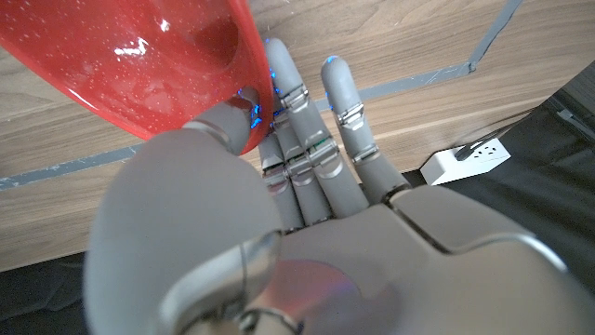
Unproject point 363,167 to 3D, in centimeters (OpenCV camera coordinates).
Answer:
(3.8, -0.3, 11.1)

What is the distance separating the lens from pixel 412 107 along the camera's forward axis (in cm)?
30.4

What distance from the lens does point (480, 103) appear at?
0.33m

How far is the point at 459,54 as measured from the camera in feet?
0.79

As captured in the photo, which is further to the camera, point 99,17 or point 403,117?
point 403,117

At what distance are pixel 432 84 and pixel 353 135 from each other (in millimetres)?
239

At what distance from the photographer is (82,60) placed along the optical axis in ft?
0.44

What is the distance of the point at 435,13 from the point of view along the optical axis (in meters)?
0.20

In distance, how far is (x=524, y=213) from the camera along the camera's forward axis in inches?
15.31

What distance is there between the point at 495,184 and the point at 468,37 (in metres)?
0.35

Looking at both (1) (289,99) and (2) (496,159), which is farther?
(2) (496,159)

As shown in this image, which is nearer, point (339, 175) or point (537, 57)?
point (339, 175)

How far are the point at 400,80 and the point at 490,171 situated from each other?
383 millimetres

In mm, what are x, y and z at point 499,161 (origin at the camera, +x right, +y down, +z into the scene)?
(432, -22, 432)

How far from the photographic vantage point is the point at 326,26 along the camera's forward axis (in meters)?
0.18

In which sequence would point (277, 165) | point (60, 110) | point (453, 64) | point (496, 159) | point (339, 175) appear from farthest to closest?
point (496, 159), point (453, 64), point (60, 110), point (277, 165), point (339, 175)

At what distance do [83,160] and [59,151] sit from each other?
0.02m

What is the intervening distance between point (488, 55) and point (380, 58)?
148 mm

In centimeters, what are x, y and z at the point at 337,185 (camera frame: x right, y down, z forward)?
(2.1, 0.5, 9.9)

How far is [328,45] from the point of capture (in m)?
0.20

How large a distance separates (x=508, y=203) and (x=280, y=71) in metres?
0.53

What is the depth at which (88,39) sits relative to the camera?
13.3cm

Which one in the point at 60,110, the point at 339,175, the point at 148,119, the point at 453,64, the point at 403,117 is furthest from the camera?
the point at 403,117
